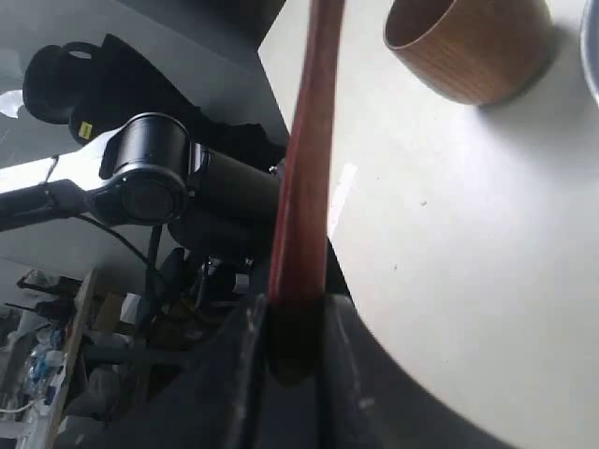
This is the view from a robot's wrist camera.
Give me the depth of the spot at pixel (593, 224). (Unit: cm) Leave out the unit.
Answer: 21.3
Kindly provide the distance between the spot at pixel (330, 402) and the spot at pixel (504, 31). (Unit: cm) Leave out the unit.
Answer: 21.9
The spot at pixel (504, 31) — depth? (Unit: cm) Leave out the unit.
Answer: 24.0
How far back from the lens is the spot at pixel (566, 327)? (Unit: cm) Leave out the unit.
Answer: 20.6
From the camera, how far is the spot at pixel (114, 432)? (Unit: cm) Leave out the unit.
Answer: 6.1
